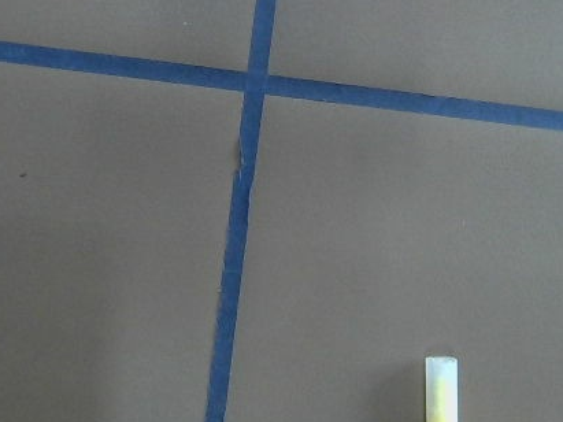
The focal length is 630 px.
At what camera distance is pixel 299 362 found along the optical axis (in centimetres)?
32.4

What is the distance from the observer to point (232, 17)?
12.46 inches

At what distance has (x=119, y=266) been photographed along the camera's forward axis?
0.312 metres

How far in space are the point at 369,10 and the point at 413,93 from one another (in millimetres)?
48

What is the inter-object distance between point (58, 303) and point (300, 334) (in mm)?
123

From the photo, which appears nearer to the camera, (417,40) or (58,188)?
(58,188)

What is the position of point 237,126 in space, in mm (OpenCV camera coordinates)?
(-22, -42, 318)

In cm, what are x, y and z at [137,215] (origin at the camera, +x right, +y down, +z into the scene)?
(-7.2, 0.2, 31.2)

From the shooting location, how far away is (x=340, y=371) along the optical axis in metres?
0.327

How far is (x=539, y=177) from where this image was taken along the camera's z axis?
339 millimetres

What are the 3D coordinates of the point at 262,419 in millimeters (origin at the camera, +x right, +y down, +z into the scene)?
(-10, 106, 322)

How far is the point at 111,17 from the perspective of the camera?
30.9cm

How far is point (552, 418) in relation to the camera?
13.44 inches

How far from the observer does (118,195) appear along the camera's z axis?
31.1 centimetres

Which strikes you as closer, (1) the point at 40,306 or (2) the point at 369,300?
(1) the point at 40,306

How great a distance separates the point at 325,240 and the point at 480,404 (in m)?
0.117

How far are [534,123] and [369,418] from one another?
0.174 m

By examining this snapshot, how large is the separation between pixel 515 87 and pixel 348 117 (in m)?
0.088

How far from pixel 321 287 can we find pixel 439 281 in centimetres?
6.1

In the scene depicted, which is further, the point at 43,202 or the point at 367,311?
the point at 367,311

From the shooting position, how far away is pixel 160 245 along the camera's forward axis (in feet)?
1.030
